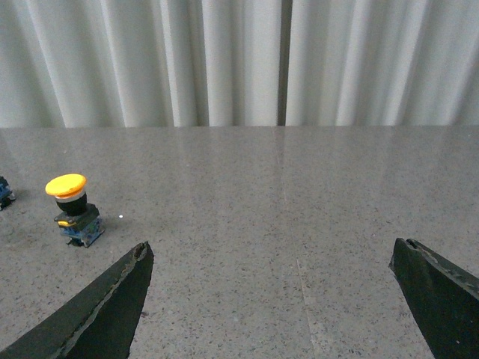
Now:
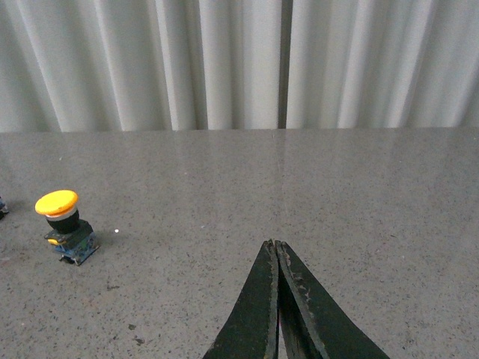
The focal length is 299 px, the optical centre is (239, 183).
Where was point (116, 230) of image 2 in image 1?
[120, 216]
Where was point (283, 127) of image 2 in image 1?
[282, 124]
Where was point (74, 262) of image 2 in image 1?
[83, 243]
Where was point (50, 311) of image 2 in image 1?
[57, 287]
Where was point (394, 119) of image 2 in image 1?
[391, 117]
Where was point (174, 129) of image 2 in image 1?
[175, 125]
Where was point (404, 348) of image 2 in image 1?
[397, 320]
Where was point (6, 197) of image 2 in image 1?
[13, 185]
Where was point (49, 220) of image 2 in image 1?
[58, 202]
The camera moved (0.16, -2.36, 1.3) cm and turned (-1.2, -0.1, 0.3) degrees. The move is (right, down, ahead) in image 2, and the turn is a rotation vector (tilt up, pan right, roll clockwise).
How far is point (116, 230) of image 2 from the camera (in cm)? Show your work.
In image 1: (120, 216)
Lens distortion: small
Without the rotation = (120, 216) rotated by (1.2, 0.1, -0.3) degrees = (121, 210)
Shift in y = 210 - 230 = -20 px
Pixels from centre = 210 - 183 = 27 px
Depth = (focal length * move down - pixels from centre * move ahead) / shift = (299 * (-2.36) - 27 * 1.3) / (-20) = (-705.64 - 35.1) / (-20) = -740.74 / (-20) = 37.0 cm
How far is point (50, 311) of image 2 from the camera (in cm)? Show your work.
In image 1: (57, 287)
Lens distortion: small
Without the rotation = (57, 287) rotated by (1.2, 0.1, -0.3) degrees = (60, 281)
Shift in y = 281 - 311 = -30 px
Pixels from centre = 281 - 183 = 98 px
Depth = (focal length * move down - pixels from centre * move ahead) / shift = (299 * (-2.36) - 98 * 1.3) / (-30) = (-705.64 - 127.4) / (-30) = -833.04 / (-30) = 27.8 cm
